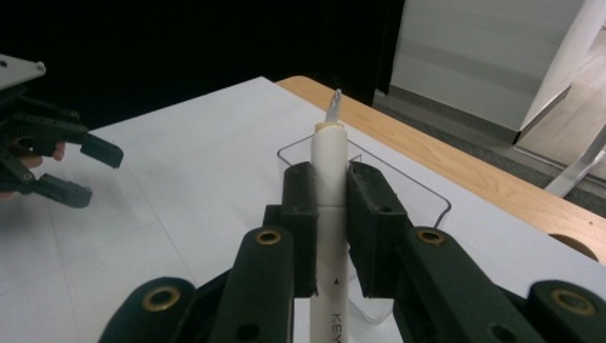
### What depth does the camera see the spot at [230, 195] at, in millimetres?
That's 366 millimetres.

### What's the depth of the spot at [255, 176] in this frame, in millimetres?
I'd say 391 millimetres.

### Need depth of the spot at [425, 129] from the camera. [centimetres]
167.2 centimetres.

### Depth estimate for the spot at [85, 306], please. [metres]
Maybe 0.261 metres.

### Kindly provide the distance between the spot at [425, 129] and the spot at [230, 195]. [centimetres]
Roughly 152.8 centimetres in a straight line.

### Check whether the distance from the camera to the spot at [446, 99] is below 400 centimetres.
Yes

